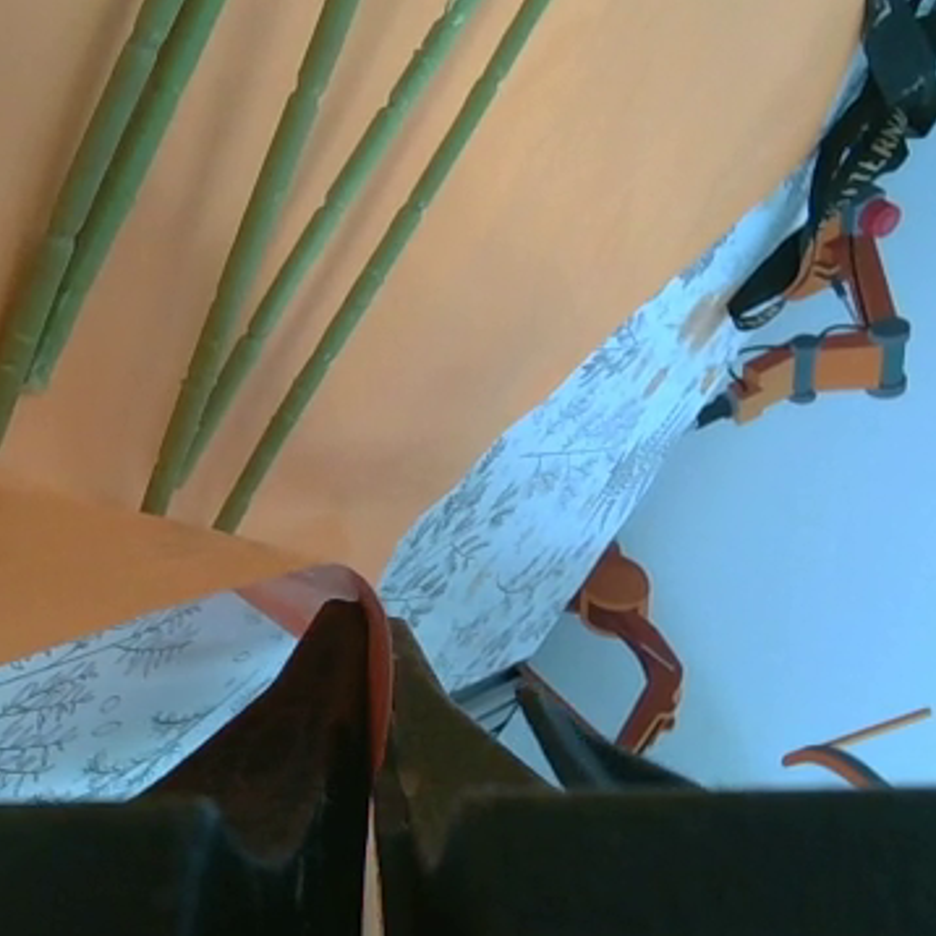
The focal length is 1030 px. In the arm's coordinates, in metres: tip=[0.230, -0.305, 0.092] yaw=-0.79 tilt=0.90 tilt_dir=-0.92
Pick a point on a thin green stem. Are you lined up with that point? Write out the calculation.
Thin green stem: at (461, 121)
Spot straight below the gripper: (35, 389)
Offset right in the image ≈ 0.115 m
Offset up in the image ≈ -0.009 m (measured parallel to the ground, though from here the point appears above the landing spot)
Image right, in the arm's axes = (cos(yaw), sin(yaw)) = (cos(-0.79), sin(-0.79)) = (0.704, -0.710)
Image up, in the arm's axes = (-sin(yaw), cos(yaw)) = (0.710, 0.704)
Move = offset right × image right + offset up × image up = 0.115 × (0.704, -0.710) + (-0.009) × (0.710, 0.704) = (0.075, -0.088) m
Target = tip + move = (0.230, -0.305) + (0.075, -0.088) = (0.305, -0.393) m
Distance to move = √(0.075² + (-0.088)²) = 0.116 m
Lined up (within 0.02 m)? 0.116 ≥ 0.02, so no
